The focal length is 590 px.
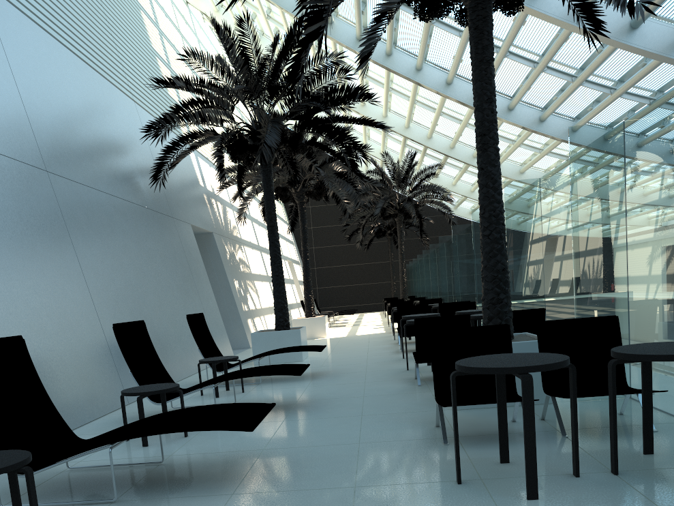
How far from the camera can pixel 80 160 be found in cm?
943

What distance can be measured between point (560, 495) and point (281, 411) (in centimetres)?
383

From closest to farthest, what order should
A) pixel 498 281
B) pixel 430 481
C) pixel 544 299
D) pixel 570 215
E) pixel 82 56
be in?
pixel 430 481
pixel 498 281
pixel 570 215
pixel 544 299
pixel 82 56

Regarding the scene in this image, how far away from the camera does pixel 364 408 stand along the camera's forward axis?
6343mm

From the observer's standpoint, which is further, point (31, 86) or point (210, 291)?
point (210, 291)

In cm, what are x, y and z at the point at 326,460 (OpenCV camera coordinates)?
(-8, 158, 437)

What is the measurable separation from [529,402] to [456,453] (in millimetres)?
633

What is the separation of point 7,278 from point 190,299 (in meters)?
6.06

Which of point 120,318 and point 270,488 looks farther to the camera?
point 120,318

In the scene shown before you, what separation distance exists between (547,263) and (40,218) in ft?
22.0

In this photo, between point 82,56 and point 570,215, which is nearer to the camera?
point 570,215

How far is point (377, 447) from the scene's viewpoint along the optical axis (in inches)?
183

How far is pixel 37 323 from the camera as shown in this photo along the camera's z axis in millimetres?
6582

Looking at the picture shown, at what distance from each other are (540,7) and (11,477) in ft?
39.4

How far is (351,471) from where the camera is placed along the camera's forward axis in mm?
4039

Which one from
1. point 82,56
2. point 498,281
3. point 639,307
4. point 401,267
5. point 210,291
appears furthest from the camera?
point 401,267

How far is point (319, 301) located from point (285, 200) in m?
18.9

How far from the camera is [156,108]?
15052 millimetres

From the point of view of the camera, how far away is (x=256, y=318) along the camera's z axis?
1824 centimetres

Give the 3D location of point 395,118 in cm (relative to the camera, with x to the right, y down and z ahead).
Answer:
(227, -511, 2451)

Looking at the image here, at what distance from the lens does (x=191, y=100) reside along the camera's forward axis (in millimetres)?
12475

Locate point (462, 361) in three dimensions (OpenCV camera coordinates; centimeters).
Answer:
(81, 69, 377)

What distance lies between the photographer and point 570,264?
24.6 feet
